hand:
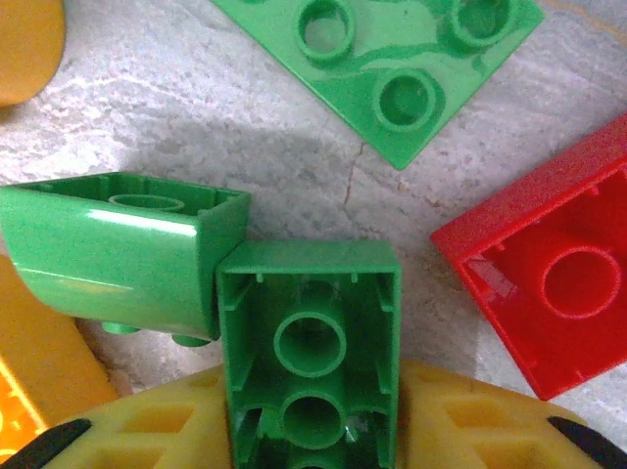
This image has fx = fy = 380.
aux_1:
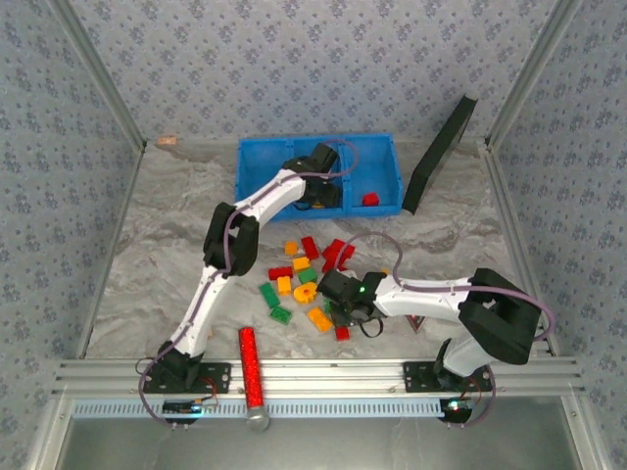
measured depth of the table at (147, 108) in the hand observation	8 cm
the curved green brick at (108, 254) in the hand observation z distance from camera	6 cm
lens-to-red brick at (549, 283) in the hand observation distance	7 cm
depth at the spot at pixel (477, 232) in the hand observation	7 cm
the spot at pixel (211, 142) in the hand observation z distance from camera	8 cm
